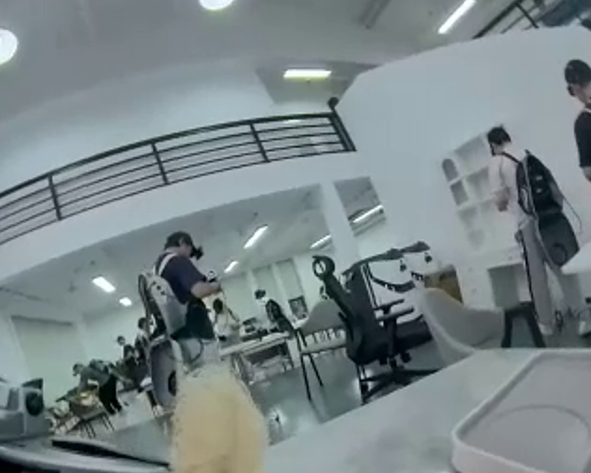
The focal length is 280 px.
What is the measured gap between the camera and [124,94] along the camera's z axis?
3.805 meters

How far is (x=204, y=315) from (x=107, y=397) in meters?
3.071

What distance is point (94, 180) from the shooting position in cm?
321.4

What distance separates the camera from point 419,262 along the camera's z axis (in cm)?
362.5

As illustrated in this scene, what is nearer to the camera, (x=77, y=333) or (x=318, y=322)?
(x=318, y=322)

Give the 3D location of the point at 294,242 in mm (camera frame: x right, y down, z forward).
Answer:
(-14, 104, 5790)

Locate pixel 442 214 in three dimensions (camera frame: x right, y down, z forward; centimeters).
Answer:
(177.4, -33.8, 361.0)

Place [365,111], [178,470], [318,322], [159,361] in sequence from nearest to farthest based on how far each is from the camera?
1. [178,470]
2. [159,361]
3. [318,322]
4. [365,111]

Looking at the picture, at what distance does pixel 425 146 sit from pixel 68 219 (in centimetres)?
441.0

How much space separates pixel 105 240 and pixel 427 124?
4.073m

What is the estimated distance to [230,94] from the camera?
4.541 metres

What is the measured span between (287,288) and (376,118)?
3.190 metres

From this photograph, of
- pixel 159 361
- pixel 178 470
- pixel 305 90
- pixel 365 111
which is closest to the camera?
pixel 178 470

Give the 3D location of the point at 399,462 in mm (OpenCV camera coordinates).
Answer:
(117, 202, 221)

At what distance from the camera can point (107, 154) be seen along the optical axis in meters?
3.356

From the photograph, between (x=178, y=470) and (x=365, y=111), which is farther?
(x=365, y=111)

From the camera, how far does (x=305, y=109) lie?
214.65 inches

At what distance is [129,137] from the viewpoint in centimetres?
358.3

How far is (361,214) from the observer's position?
5.722 meters

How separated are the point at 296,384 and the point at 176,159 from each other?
3250 mm

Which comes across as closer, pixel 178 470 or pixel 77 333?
pixel 178 470

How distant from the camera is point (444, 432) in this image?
254 mm

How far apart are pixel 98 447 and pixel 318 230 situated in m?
5.921
